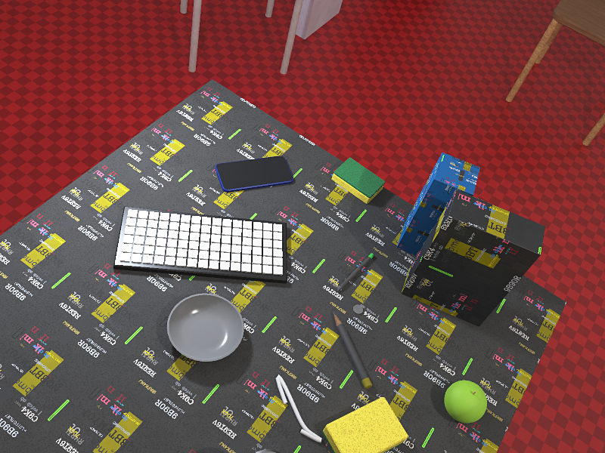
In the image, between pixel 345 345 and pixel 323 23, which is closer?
pixel 345 345

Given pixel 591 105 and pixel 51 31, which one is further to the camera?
pixel 591 105

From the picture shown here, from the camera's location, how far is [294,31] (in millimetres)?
2576

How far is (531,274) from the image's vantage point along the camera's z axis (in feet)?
7.728

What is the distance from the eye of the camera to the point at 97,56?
2.588 m

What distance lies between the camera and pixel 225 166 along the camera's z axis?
1.308 m

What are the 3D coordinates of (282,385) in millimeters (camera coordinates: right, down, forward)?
(-32, 256, 1058)

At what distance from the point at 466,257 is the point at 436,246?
2.03 inches

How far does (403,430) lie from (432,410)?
0.286 feet

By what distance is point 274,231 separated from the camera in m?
1.227

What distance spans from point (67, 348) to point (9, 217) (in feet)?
3.938

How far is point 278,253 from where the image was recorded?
3.925 feet

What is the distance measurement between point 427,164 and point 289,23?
0.946 meters

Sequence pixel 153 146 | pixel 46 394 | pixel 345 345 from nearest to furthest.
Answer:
pixel 46 394 < pixel 345 345 < pixel 153 146

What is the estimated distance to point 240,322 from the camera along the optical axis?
108.7 cm

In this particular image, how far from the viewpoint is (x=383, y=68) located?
114.18 inches

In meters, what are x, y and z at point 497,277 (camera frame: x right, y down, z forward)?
(0.325, 0.085, 1.093)
